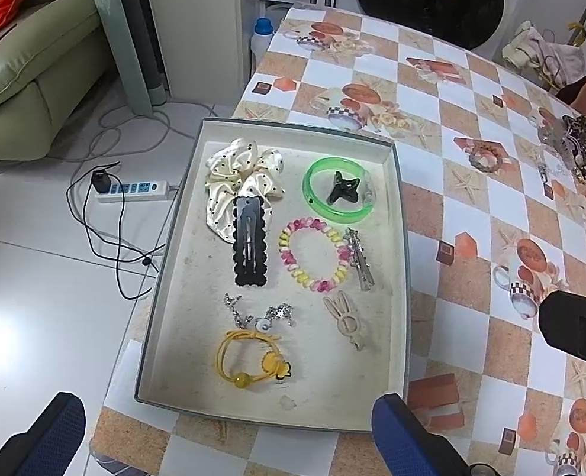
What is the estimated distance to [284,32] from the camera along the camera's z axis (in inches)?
21.22

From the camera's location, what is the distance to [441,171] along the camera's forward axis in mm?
425

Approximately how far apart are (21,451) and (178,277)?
264 mm

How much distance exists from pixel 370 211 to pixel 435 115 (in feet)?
0.723

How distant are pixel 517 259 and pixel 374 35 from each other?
1.403ft

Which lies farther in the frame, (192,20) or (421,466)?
(192,20)

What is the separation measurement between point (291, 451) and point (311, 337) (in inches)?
3.84

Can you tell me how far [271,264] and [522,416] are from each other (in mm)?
307

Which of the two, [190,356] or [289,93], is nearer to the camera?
[190,356]

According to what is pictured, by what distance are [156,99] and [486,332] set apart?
1.214 metres

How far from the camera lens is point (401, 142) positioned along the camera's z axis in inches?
17.26

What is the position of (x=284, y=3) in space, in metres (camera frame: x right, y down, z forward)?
(0.010, -0.865, 1.147)

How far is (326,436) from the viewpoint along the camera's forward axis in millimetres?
267

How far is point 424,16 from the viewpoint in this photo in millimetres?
996

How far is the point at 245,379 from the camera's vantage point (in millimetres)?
271

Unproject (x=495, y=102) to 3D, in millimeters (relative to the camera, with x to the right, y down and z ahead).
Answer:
(348, -237, 523)

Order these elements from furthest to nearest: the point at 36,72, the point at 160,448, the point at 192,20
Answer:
the point at 192,20, the point at 36,72, the point at 160,448

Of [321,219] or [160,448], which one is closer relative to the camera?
[160,448]

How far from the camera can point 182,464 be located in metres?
0.241

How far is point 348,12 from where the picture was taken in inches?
23.36

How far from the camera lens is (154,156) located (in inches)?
43.24

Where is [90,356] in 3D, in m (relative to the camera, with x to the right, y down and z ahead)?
(-0.509, 0.294, 0.787)

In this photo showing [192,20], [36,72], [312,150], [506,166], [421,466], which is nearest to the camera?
[421,466]
